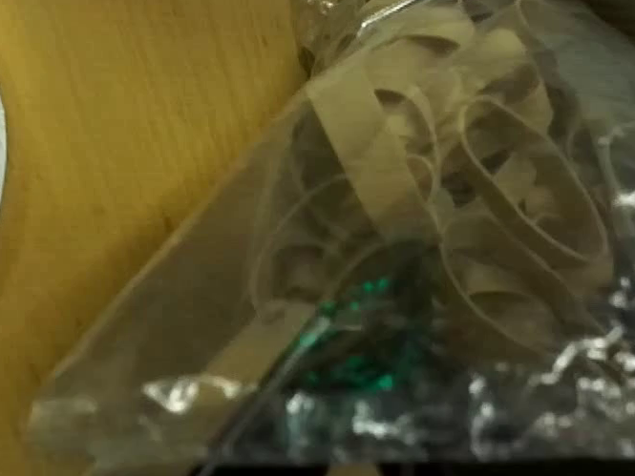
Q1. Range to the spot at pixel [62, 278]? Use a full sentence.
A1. The spot at pixel [62, 278] has a depth from the camera of 31.8 centimeters.

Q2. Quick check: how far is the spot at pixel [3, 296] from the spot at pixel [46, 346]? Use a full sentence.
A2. In the real scene, the spot at pixel [3, 296] and the spot at pixel [46, 346] are separated by 2.8 centimeters, point to point.

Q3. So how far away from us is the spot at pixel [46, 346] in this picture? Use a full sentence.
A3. Along the camera's viewing axis, the spot at pixel [46, 346] is 32.7 centimeters out.

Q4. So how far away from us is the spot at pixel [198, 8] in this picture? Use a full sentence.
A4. The depth of the spot at pixel [198, 8] is 28.9 centimeters.

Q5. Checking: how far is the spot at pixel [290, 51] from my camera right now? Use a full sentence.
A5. Along the camera's viewing axis, the spot at pixel [290, 51] is 29.4 centimeters out.

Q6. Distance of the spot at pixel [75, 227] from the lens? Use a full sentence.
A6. The depth of the spot at pixel [75, 227] is 31.2 centimeters.

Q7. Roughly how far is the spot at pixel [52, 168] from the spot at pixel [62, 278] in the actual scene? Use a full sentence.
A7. The distance separating the spot at pixel [52, 168] and the spot at pixel [62, 278] is roughly 4.8 centimeters.

